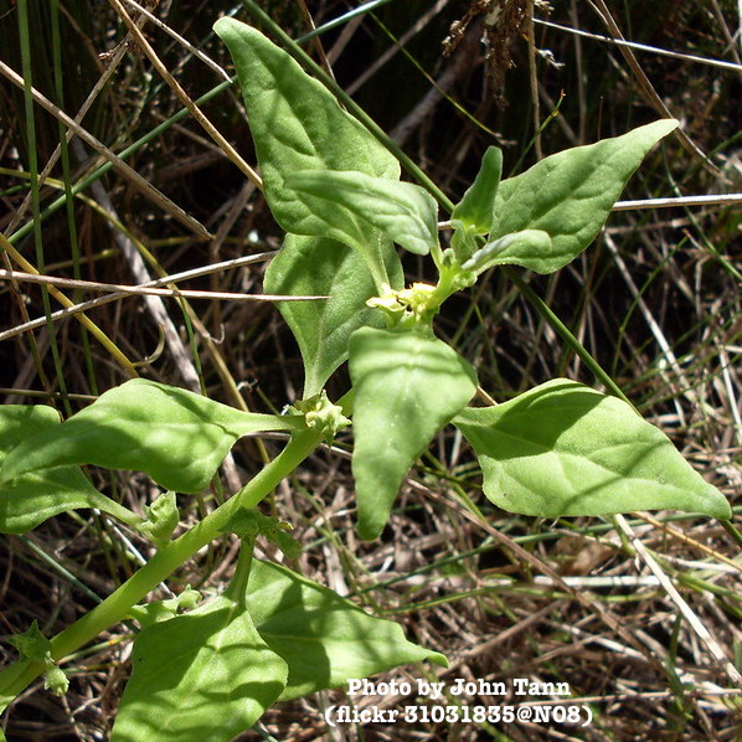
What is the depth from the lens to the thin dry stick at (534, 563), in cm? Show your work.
Edge pixels: (413, 480), (666, 669)
Physical size across the line of sight ≈ 9.1 cm
Size in the image = √((666 - 413)² + (669 - 480)²) = 316 px
Focal length ≈ 1550 px
Depth = focal length × physical size / size in the image = 1550 × 9.1 / 316 = 44.6 cm
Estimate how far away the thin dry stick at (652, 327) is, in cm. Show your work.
Edge pixels: (604, 235), (697, 406)
Physical size across the line of sight ≈ 6.8 cm
Size in the image = √((697 - 604)² + (406 - 235)²) = 195 px
Depth = focal length × physical size / size in the image = 1550 × 6.8 / 195 = 54.1 cm
